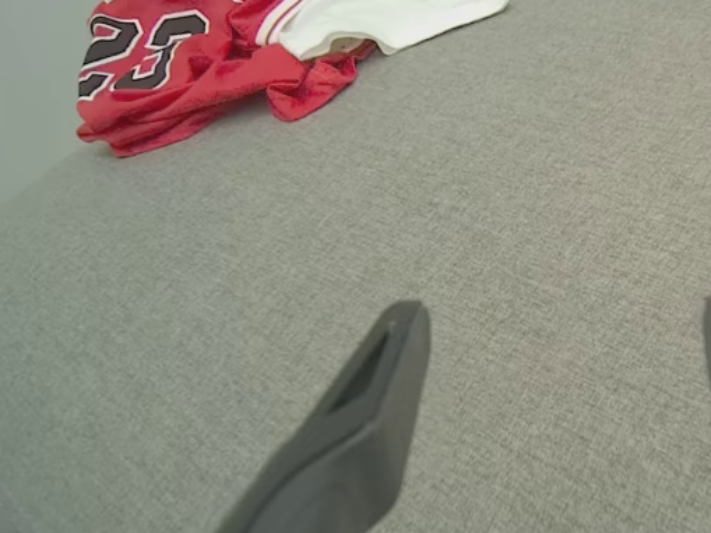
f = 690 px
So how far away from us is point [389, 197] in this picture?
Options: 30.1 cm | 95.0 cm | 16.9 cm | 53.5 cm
30.1 cm

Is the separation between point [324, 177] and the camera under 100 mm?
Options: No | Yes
No

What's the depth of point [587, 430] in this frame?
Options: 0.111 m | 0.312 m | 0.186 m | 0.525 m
0.186 m

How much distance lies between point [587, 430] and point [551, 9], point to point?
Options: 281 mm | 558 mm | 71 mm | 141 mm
281 mm

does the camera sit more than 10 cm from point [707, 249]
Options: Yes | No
Yes

